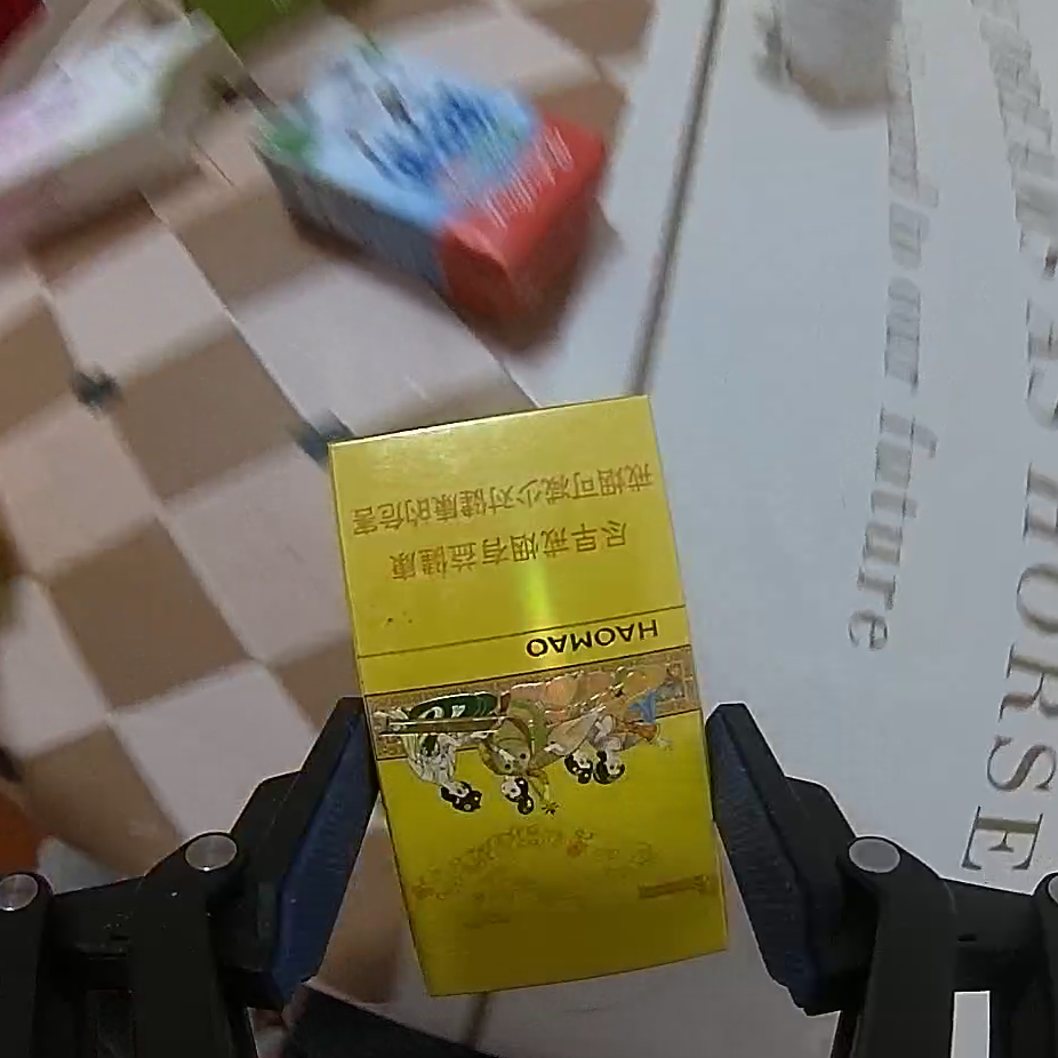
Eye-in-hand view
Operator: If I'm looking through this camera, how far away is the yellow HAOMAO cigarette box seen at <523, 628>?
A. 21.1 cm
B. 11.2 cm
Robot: B. 11.2 cm
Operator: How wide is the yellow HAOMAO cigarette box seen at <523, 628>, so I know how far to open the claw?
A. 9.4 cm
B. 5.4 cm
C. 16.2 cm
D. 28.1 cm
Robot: B. 5.4 cm
